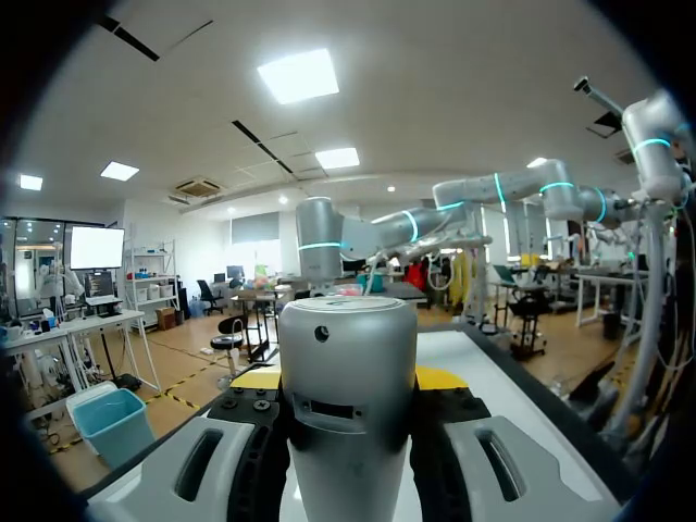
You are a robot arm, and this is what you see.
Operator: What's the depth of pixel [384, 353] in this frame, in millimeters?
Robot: About 71 millimeters.
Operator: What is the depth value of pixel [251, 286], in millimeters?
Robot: About 2261 millimeters.
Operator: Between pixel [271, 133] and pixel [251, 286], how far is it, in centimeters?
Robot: About 181.6 centimeters.
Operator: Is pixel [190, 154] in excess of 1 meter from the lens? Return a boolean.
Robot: True
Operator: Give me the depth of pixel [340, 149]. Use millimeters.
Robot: About 2903 millimeters.
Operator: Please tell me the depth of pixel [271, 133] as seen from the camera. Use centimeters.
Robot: About 228.8 centimeters.
